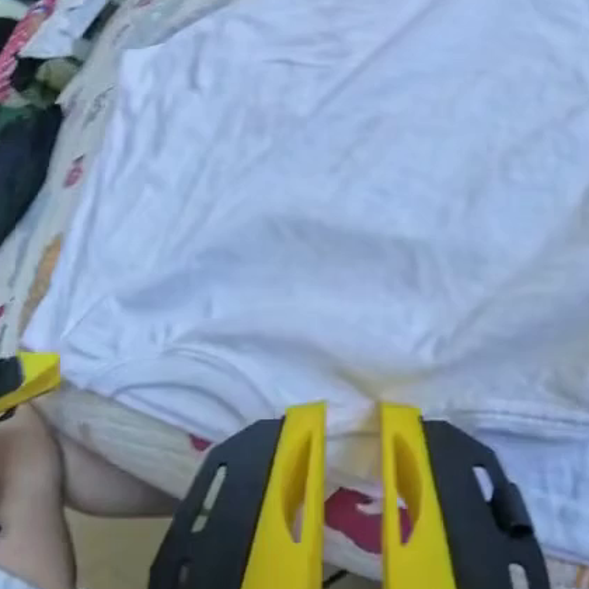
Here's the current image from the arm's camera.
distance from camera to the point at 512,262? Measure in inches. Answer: Approx. 4.9 inches
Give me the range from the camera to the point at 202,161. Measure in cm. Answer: Approx. 25.7 centimeters
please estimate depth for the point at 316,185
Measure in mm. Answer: Approx. 191 millimeters
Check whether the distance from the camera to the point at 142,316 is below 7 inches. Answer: No
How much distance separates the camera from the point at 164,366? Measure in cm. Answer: Approx. 21.8 centimeters
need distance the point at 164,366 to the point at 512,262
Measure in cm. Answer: Approx. 18.2 centimeters
